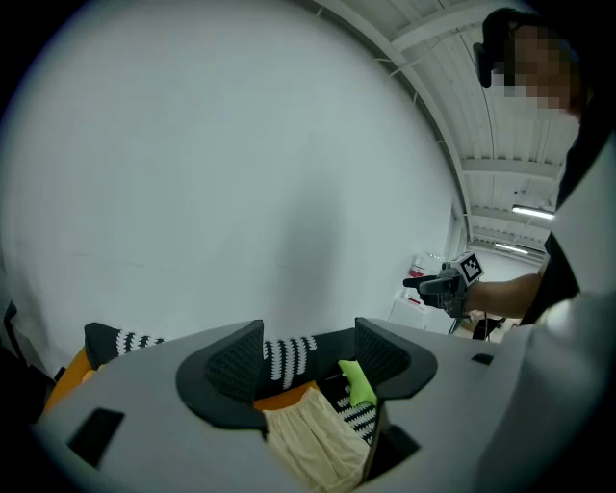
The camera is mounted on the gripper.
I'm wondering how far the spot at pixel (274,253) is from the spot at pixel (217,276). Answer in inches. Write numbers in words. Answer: eight inches
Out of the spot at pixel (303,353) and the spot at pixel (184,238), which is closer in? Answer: the spot at pixel (184,238)
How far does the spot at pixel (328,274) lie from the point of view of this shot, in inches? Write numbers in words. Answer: twenty-six inches
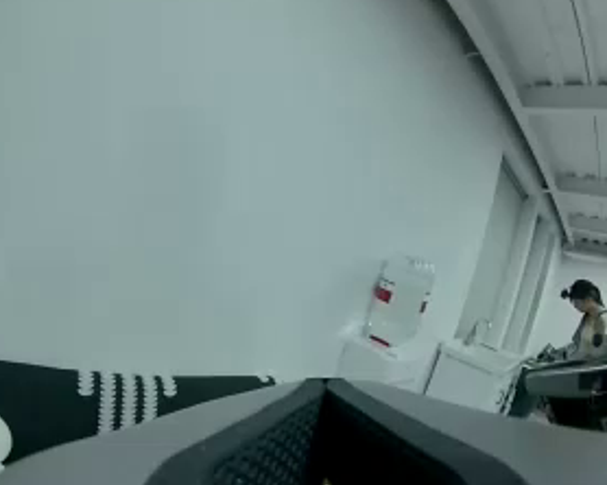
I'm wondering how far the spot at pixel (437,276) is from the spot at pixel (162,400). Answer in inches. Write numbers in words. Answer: sixty-nine inches
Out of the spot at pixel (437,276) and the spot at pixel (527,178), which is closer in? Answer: the spot at pixel (437,276)
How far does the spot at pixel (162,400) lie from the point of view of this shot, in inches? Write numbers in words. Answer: thirty-seven inches
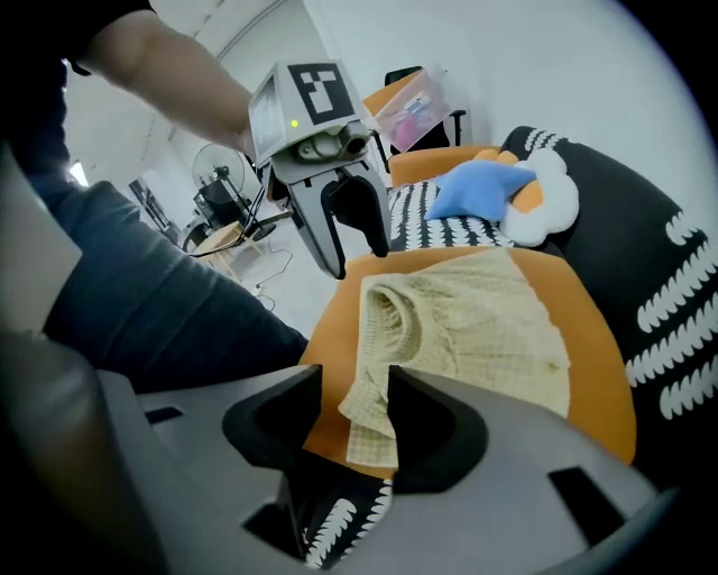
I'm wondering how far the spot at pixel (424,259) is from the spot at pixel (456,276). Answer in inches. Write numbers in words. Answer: three inches
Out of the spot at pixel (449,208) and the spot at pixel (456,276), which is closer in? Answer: the spot at pixel (456,276)
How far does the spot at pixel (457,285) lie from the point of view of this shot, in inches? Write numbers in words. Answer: nine inches
